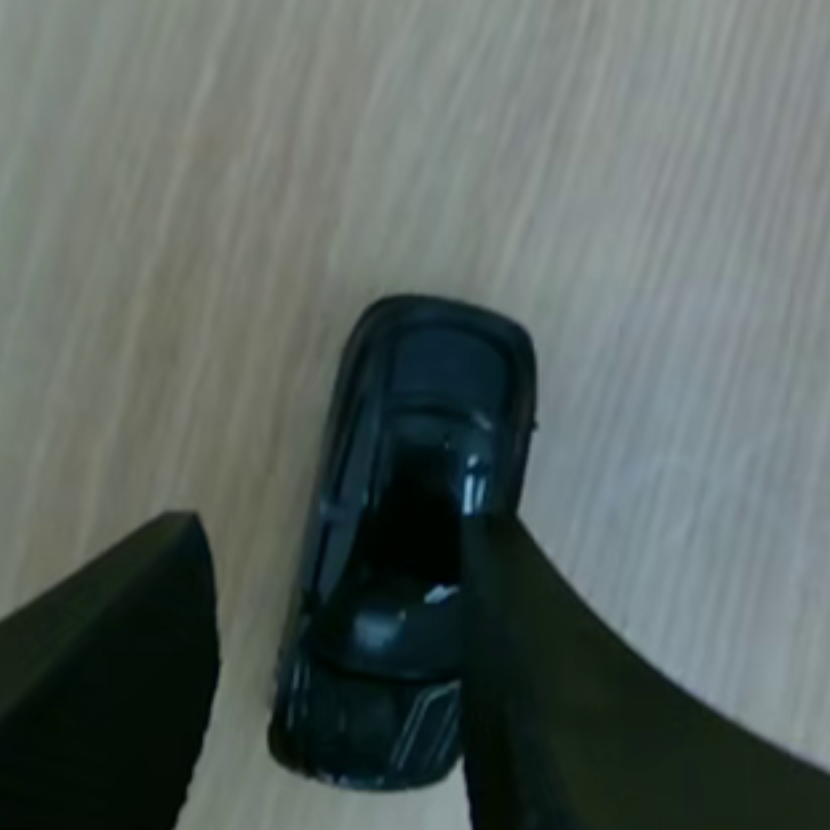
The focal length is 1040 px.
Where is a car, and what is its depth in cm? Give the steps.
Location: (409, 425)
Edges: (353, 785), (457, 302)
Size in the image = √((457 − 353)² + (785 − 302)²) = 494 px
Physical size ≈ 6.7 cm
Depth = focal length × physical size / size in the image = 1040 × 6.7 / 494 = 14.1 cm
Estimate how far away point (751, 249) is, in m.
0.17
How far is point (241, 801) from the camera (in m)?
0.15
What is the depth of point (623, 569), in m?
0.16
